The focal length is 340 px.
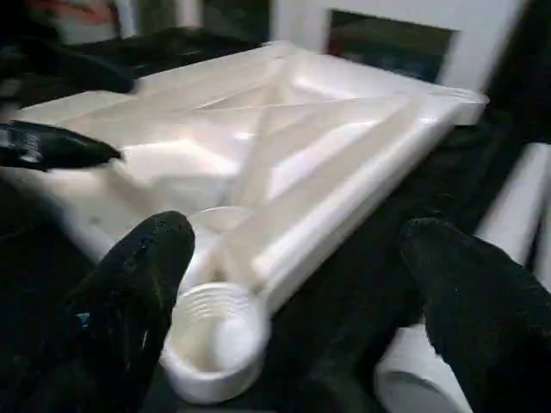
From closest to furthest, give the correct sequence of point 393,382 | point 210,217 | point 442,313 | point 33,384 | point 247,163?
point 33,384 → point 442,313 → point 393,382 → point 210,217 → point 247,163

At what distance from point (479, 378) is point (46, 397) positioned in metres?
0.079

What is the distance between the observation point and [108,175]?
0.292 m

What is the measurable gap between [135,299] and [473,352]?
0.235ft

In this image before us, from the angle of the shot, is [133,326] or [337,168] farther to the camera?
[337,168]

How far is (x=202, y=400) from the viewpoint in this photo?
0.601 ft

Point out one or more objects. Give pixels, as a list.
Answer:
- socket (216, 336)

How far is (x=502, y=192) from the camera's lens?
369 mm

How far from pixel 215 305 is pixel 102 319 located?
0.452 ft

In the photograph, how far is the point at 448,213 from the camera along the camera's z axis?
1.095ft

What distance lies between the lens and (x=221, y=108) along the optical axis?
1.547ft

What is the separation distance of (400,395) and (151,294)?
16.5cm

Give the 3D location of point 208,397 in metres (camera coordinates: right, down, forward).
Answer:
(-0.037, 0.102, 0.181)

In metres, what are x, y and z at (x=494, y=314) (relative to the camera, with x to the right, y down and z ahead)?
(0.042, 0.021, 0.066)

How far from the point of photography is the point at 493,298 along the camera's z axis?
6.7cm

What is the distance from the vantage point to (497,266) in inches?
2.87

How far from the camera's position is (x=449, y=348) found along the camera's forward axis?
0.251 ft

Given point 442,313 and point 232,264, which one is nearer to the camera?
point 442,313
